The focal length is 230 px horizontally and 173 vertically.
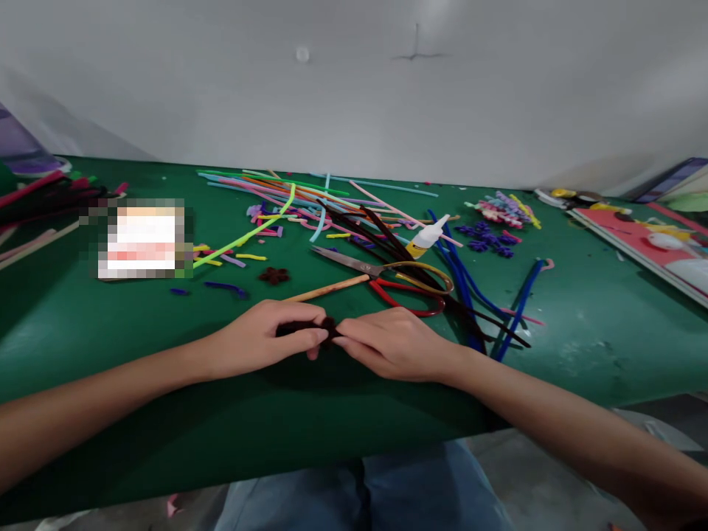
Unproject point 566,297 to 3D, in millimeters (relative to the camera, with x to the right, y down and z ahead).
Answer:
(332, 66, 389)

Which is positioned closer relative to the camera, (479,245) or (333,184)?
(479,245)

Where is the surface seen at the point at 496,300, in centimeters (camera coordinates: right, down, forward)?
(19.9, 6.6, 34.0)

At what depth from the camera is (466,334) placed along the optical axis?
0.934 feet

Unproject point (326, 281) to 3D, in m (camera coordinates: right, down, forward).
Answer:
(-0.037, 0.027, 0.296)

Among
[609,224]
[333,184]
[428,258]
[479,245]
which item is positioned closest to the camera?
[428,258]

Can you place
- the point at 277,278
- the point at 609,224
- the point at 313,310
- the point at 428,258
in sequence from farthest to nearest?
the point at 609,224 > the point at 428,258 > the point at 277,278 > the point at 313,310

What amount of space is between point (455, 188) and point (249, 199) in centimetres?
49.9

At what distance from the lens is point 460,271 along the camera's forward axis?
1.191 ft

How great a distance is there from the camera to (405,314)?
0.216m

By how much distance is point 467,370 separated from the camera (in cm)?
20.5

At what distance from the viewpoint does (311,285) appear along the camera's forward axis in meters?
0.288

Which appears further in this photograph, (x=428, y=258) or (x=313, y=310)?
(x=428, y=258)

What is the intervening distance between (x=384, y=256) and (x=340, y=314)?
0.140 m

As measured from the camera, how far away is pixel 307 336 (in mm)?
169

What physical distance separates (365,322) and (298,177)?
0.435 meters

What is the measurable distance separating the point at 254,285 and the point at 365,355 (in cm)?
16.6

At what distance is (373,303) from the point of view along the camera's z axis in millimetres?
290

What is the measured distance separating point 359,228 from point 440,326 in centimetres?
22.3

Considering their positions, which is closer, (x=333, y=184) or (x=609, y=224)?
(x=333, y=184)

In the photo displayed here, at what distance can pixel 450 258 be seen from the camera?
384 mm

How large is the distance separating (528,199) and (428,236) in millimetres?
512

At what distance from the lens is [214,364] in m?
0.154
